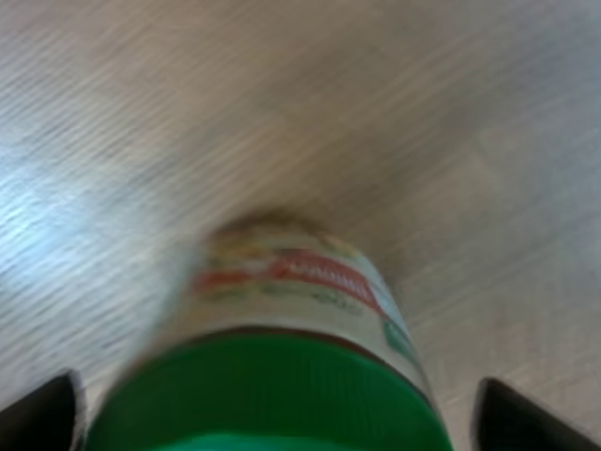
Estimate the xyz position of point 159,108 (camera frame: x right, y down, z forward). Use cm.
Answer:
(-3.7, -3.1, 13.3)

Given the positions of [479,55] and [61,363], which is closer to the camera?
[479,55]

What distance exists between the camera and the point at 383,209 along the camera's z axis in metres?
0.142

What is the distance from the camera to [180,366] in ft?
0.256

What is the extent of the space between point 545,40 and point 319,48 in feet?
0.183

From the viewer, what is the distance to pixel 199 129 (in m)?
0.135

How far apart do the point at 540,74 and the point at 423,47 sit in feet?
0.100

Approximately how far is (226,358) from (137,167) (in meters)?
0.078

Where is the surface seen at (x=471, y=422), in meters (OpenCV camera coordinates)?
(0.052, 0.060, 0.163)

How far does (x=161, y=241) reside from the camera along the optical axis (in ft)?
0.474

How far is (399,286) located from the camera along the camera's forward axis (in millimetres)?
149

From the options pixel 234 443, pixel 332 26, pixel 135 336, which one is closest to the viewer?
pixel 234 443

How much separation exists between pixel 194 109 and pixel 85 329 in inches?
2.90

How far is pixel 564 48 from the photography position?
130 millimetres

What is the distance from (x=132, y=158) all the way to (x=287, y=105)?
4.4 centimetres

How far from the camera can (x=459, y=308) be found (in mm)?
152

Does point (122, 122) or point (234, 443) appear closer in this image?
point (234, 443)

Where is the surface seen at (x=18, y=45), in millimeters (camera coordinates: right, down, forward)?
(-72, -46, 128)

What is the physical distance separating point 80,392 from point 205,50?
0.361 feet

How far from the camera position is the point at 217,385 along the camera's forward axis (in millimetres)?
72

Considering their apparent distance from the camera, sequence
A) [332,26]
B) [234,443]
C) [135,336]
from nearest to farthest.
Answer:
[234,443]
[332,26]
[135,336]

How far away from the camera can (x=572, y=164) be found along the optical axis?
0.456 ft

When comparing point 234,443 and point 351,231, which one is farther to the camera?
point 351,231
